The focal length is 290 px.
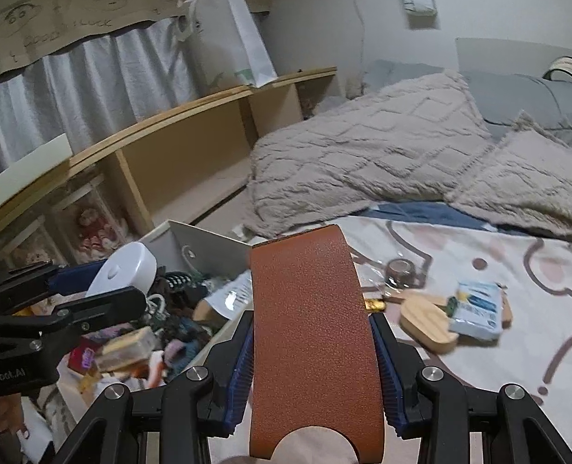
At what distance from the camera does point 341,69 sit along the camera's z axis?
3.823 feet

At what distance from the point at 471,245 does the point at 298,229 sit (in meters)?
0.335

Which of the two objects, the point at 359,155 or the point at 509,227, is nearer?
the point at 509,227

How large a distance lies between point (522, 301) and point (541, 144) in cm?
46.8

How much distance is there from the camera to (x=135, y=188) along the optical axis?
2.019 feet

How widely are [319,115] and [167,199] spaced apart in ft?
1.885

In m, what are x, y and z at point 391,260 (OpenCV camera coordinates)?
(0.161, 0.043, 0.418)

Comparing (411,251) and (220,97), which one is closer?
(411,251)

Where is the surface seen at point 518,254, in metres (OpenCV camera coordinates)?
(0.359, 0.031, 0.342)

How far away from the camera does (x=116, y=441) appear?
0.047m

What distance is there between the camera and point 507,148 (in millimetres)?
525

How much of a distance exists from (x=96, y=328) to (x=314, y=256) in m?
0.120

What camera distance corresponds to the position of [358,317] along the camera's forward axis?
9.7cm

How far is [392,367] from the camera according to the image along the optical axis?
7.6cm

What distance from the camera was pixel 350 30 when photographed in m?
1.023

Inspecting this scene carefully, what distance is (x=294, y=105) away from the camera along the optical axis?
1.029 meters

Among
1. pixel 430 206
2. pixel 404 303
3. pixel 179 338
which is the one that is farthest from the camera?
pixel 430 206

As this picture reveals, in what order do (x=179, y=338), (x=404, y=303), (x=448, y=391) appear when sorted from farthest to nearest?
(x=404, y=303)
(x=179, y=338)
(x=448, y=391)

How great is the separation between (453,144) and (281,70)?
42.66 inches

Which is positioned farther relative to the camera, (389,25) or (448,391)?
(389,25)

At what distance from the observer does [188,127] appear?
962mm

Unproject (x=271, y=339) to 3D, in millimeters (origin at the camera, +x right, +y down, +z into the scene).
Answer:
(-6, 38, 98)

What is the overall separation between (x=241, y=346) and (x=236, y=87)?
86.4cm
